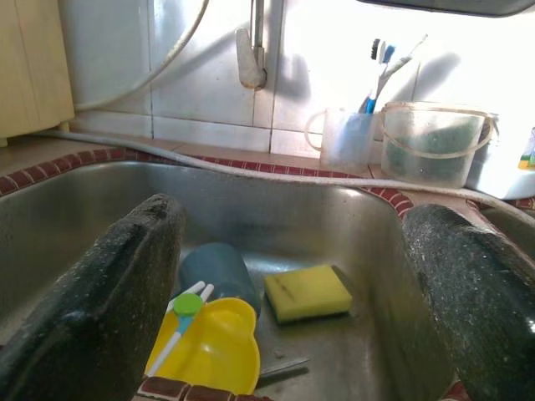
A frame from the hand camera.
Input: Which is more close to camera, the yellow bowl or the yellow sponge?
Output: The yellow bowl.
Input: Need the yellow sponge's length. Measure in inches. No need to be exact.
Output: 4 inches.
